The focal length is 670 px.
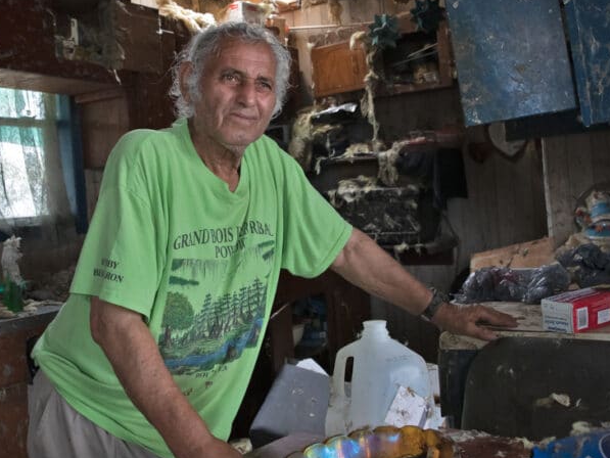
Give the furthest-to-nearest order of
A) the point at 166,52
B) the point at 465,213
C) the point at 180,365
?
the point at 465,213, the point at 166,52, the point at 180,365

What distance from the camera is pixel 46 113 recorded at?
13.8ft

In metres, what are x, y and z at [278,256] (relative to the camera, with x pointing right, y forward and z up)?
(-0.07, 1.80, -0.07)

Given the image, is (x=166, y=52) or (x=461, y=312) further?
(x=166, y=52)

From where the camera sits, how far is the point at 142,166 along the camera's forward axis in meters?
1.45

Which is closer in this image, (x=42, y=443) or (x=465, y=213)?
(x=42, y=443)

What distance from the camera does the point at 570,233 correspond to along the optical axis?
3.45 meters

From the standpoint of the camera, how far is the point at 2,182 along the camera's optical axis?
3870 mm

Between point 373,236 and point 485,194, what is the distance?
3.14 feet

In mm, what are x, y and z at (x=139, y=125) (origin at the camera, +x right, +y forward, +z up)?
(-1070, 4277, 671)

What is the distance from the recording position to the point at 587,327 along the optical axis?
2103 mm

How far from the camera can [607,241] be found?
308cm

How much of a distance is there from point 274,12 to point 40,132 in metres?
2.46

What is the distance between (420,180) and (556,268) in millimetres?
2515

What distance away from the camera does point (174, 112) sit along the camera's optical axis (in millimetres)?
4598

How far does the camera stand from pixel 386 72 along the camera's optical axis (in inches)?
204

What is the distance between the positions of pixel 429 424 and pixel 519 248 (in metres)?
2.15

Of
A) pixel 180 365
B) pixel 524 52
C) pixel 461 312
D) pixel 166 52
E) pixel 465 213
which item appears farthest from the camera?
pixel 465 213

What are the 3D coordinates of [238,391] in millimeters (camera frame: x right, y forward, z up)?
(-168, 1707, -406)

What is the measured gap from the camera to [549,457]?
781 millimetres

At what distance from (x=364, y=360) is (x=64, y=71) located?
9.08 ft

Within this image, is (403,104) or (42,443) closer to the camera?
(42,443)

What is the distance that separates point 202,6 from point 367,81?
143 centimetres
